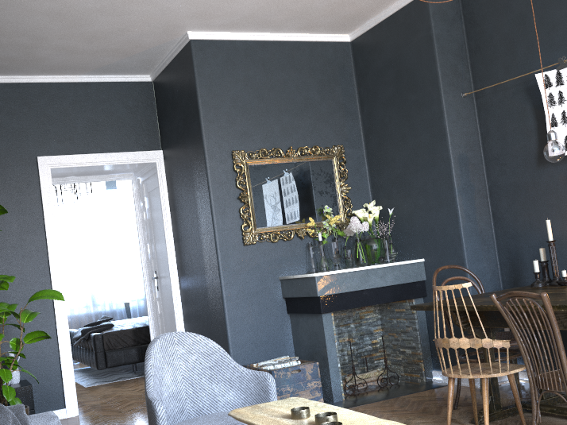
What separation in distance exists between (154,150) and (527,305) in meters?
4.29

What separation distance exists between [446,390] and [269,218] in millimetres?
1898

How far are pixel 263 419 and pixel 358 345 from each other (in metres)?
3.64

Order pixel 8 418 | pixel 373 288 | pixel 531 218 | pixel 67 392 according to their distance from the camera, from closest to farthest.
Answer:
1. pixel 8 418
2. pixel 531 218
3. pixel 373 288
4. pixel 67 392

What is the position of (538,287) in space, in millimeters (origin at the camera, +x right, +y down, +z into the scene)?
(1580, 464, 4422)

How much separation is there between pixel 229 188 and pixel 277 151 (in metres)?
0.54

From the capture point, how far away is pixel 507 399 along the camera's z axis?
4637 millimetres

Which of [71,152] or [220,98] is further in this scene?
[71,152]

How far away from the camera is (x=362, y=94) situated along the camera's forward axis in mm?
6223

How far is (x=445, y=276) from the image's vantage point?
17.7 feet

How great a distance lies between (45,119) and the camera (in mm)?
6196

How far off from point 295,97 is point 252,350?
215cm

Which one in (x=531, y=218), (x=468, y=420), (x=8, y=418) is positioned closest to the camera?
(x=8, y=418)

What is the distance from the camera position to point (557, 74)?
4599 millimetres

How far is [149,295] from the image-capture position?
288 inches

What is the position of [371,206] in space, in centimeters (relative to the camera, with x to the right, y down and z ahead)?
(75, -5, 609)

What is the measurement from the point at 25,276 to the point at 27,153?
1069mm

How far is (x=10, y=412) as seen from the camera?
2333 millimetres

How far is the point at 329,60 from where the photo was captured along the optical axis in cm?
621

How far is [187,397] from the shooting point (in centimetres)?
327

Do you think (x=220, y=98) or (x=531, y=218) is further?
(x=220, y=98)

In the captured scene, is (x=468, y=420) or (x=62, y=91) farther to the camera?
(x=62, y=91)

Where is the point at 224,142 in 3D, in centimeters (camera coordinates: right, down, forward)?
(-48, -56, 568)
